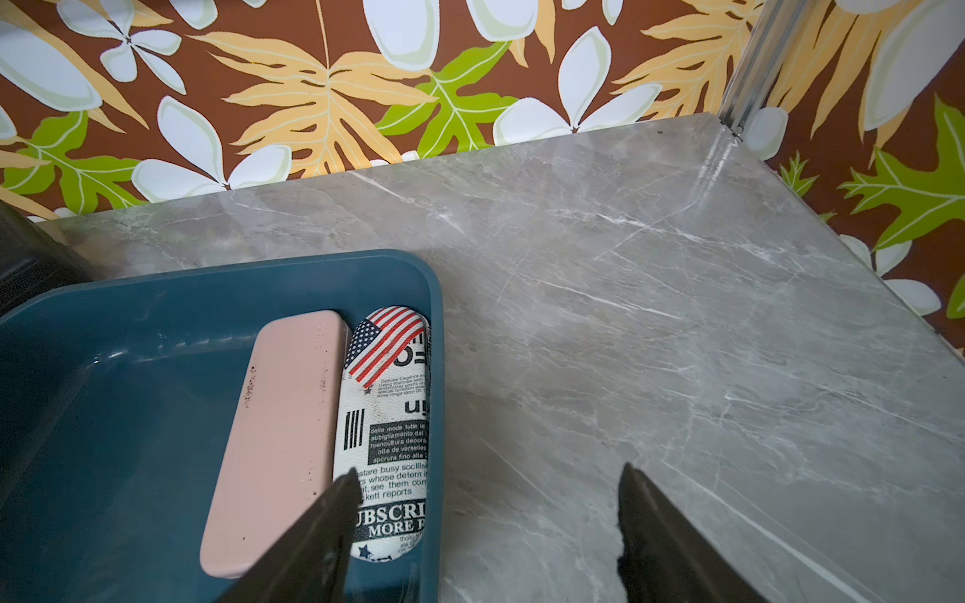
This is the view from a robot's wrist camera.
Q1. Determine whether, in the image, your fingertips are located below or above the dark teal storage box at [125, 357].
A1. Below

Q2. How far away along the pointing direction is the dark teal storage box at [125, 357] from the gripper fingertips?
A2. 0.185 metres

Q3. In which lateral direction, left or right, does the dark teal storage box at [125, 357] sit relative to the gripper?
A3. Left

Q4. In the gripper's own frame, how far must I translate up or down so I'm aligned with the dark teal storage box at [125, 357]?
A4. Down: 0.090 metres

